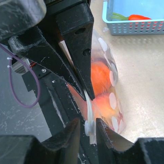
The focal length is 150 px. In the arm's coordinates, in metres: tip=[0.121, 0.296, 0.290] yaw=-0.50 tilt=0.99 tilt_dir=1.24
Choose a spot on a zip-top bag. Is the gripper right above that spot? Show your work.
Zip-top bag: at (112, 102)
Going straight down, the gripper lands at: (88, 120)
Offset right in the picture ≈ 0.017 m
Offset up in the picture ≈ 0.029 m
Picture right, in the arm's axes = (cos(yaw), sin(yaw)) = (cos(-0.50), sin(-0.50)) = (0.878, -0.479)
Picture up, in the arm's axes = (-sin(yaw), cos(yaw)) = (0.479, 0.878)
Move = offset right · picture right + offset up · picture up = 0.017 · (0.878, -0.479) + 0.029 · (0.479, 0.878) = (0.029, 0.017) m
Target = tip + move = (0.121, 0.296) + (0.029, 0.017) = (0.150, 0.313) m
Length of the move = √(0.029² + 0.017²) = 0.034 m
Lined up (within 0.02 m)? 0.034 ≥ 0.02, so no
